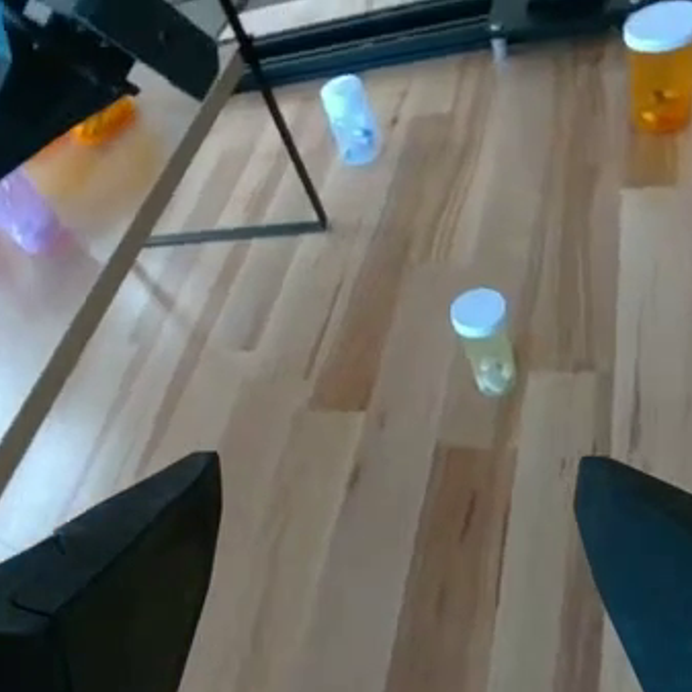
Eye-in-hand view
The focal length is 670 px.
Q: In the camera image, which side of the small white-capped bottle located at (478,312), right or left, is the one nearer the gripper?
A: left
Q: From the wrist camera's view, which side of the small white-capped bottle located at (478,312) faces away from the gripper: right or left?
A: right
